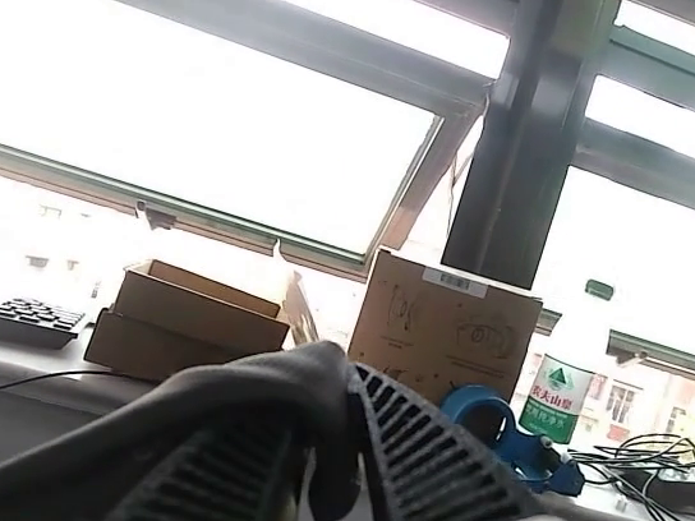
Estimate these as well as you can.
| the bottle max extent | 155 mm |
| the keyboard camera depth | 578 mm |
